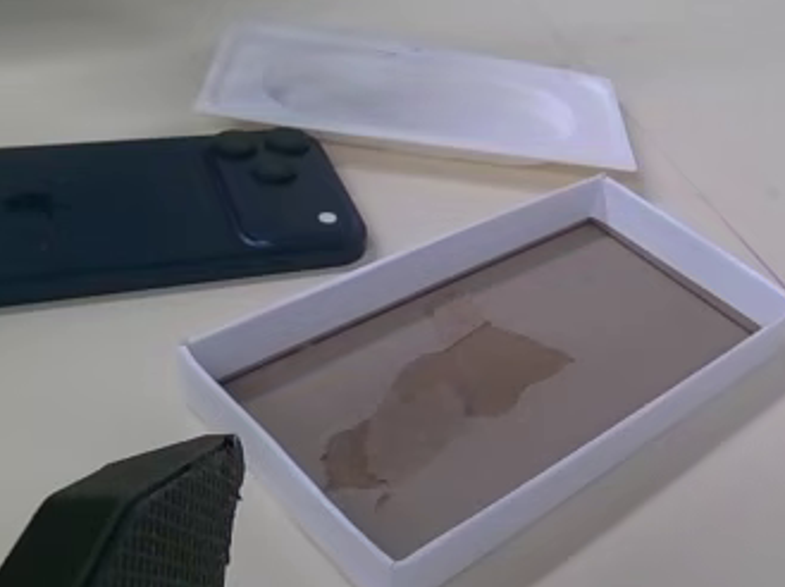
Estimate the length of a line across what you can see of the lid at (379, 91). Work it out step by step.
True size ≈ 16.6 cm
Edges: (212, 67), (623, 126)
Apparent size = √((623 − 212)² + (126 − 67)²) = 415 px
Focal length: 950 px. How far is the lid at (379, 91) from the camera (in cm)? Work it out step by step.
Distance = focal length × true size / apparent size = 950 × 16.6 / 415 = 38.0 cm
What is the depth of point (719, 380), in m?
0.27
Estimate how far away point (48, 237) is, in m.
0.28
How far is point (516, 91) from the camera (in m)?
0.39
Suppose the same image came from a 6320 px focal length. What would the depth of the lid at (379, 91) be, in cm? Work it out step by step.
Distance = focal length × true size / apparent size = 6320 × 16.6 / 415 = 252.8 cm
